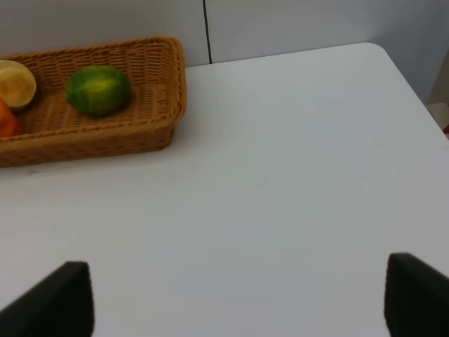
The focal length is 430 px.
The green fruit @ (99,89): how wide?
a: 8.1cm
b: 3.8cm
a
